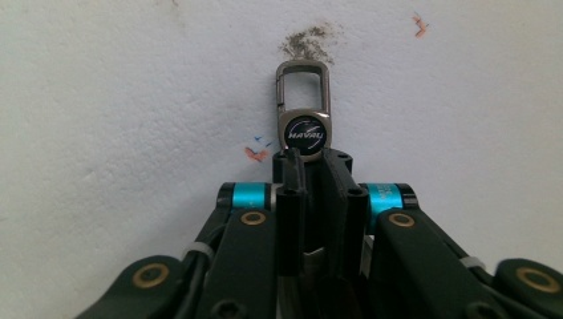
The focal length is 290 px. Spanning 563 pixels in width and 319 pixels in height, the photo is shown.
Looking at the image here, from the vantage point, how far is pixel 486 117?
127 mm

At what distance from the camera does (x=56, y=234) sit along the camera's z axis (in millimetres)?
102

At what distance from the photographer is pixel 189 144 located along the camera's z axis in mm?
113

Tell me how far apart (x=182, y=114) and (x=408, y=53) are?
0.10m

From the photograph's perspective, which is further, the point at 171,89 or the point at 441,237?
the point at 171,89

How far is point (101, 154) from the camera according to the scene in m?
0.11

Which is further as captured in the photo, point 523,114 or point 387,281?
point 523,114

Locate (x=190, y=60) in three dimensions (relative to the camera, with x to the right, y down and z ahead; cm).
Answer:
(-3.8, -4.2, 12.1)

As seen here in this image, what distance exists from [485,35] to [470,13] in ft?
0.04

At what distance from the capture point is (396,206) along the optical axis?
0.08m

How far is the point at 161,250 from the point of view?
0.341 ft

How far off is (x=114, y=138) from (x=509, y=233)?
161mm

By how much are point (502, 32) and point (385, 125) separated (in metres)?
0.08

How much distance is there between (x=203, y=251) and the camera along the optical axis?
6.6cm

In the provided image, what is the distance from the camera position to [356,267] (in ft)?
0.26

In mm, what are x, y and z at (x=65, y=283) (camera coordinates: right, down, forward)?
(-75, 43, 99)

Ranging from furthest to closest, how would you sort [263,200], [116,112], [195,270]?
[116,112] → [263,200] → [195,270]
